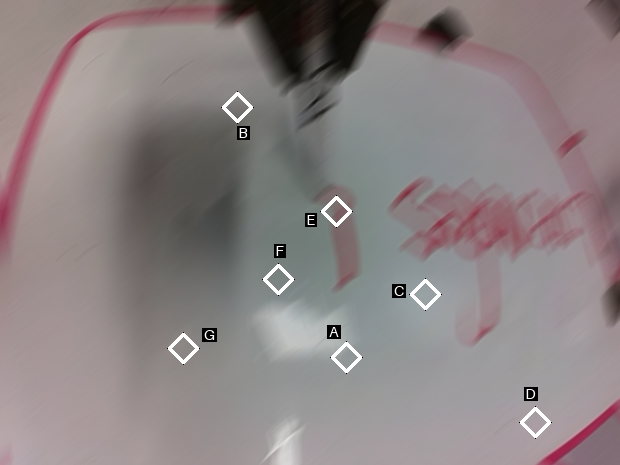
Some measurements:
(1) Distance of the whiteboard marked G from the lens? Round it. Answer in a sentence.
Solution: The picture puts the whiteboard marked G at a depth of 4 inches.
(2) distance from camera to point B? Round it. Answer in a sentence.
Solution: From the viewpoint of this photo, point B is 6 inches away.
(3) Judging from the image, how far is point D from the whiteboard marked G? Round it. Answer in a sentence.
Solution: Between point D and the whiteboard marked G, the distance is 6 inches.
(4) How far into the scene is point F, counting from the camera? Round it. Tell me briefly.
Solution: Point F lies at roughly 5 inches from the camera.
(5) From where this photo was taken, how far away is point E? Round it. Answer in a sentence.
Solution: The distance from the camera to point E is 5 inches.
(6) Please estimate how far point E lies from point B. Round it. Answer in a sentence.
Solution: The real-world distance between point E and point B is approximately 3 inches.
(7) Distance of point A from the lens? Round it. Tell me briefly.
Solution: The scene depth at point A is 4 inches.
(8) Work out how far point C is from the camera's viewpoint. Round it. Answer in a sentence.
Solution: Relative to the camera, point C sits at a depth of 5 inches.
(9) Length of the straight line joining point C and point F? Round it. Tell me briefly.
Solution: From point C to point F it is 2 inches.
